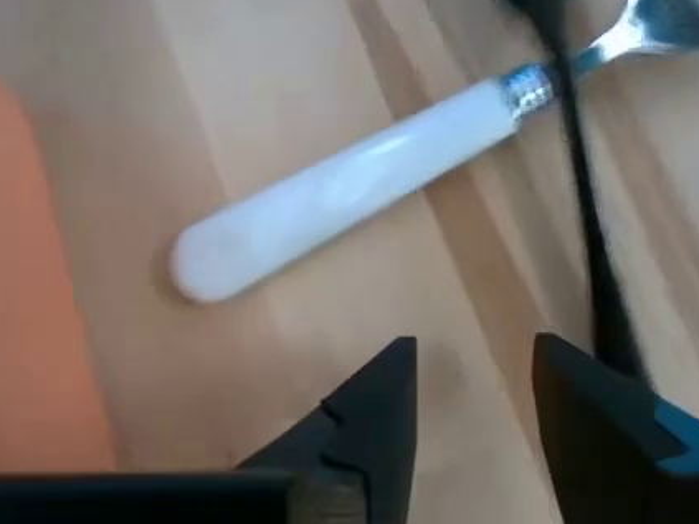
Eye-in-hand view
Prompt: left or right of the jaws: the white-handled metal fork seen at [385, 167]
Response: Left.

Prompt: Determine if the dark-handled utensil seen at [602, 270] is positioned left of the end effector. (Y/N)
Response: N.

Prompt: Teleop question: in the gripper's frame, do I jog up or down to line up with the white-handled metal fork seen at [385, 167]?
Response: Up.

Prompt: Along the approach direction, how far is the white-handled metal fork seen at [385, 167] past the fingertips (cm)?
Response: Around 2.6 centimeters.

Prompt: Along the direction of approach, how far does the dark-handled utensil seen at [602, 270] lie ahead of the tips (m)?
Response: Around 0.020 meters.

